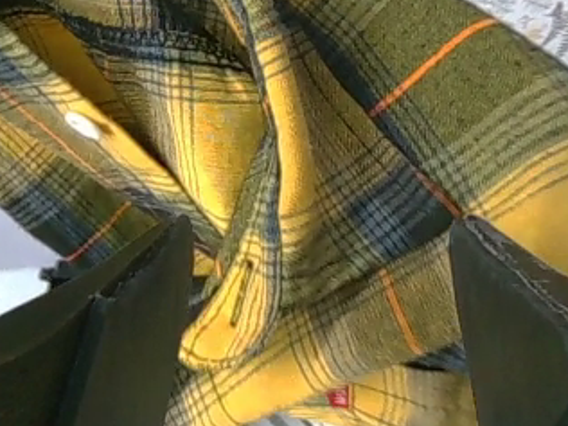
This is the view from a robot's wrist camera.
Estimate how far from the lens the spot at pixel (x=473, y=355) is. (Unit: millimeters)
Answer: Estimated at 127 mm.
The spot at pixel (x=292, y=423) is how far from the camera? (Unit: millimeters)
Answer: The depth is 540 mm.
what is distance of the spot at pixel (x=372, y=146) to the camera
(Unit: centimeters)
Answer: I'd estimate 19.2 cm.
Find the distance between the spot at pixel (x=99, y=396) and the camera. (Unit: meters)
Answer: The spot at pixel (x=99, y=396) sits about 0.093 m away.
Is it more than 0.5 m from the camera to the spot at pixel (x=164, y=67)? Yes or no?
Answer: No.
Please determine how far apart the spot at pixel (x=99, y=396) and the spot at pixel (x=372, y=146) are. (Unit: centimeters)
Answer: Around 11.7 cm, point to point.
